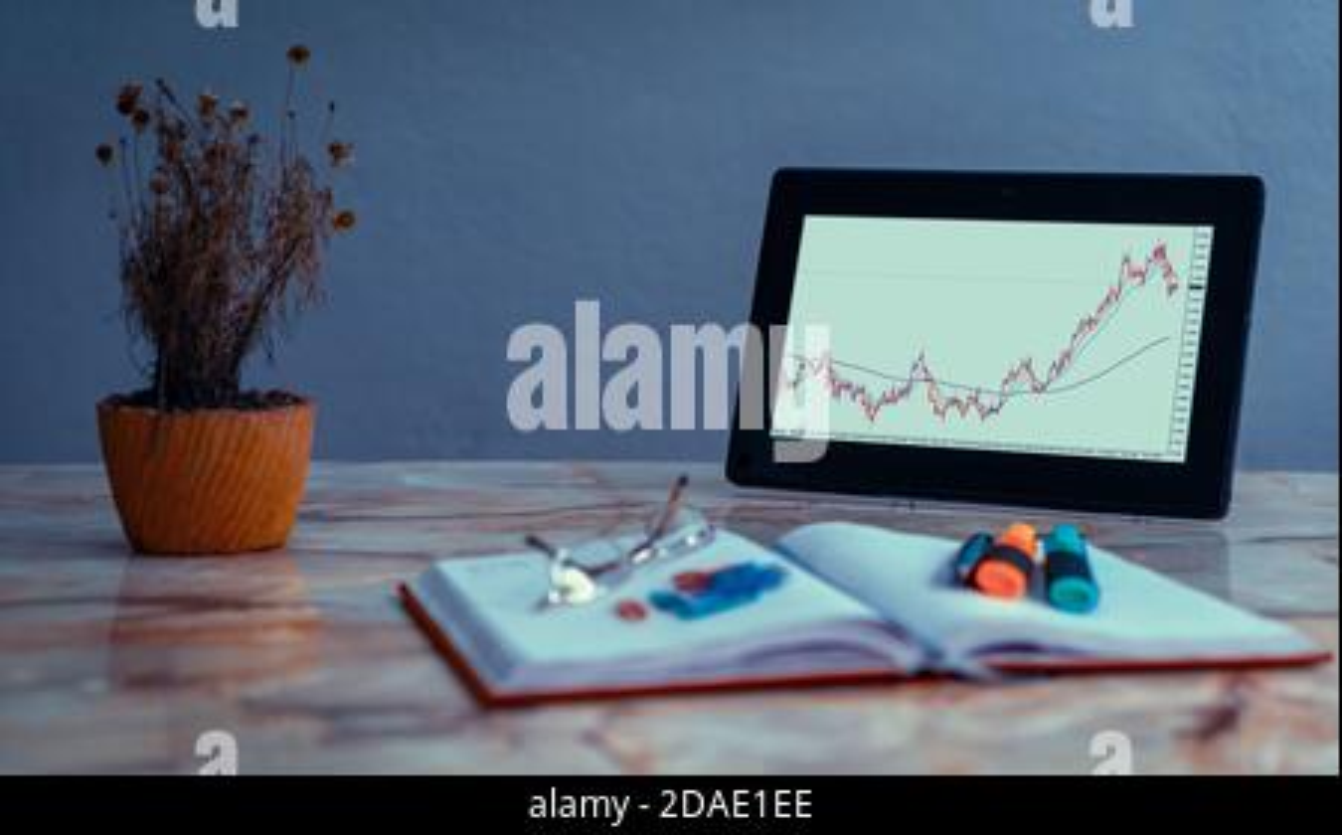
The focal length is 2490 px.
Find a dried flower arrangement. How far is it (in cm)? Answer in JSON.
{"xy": [216, 237], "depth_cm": 108.3}
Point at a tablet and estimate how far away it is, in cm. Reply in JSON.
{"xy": [1003, 338], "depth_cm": 124.0}
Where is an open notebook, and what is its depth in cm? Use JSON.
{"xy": [815, 621], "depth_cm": 89.6}
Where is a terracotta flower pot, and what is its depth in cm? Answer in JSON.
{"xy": [207, 475], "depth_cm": 109.1}
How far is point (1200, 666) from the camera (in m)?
0.916
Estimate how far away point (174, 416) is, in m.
1.084
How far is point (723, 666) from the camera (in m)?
0.890
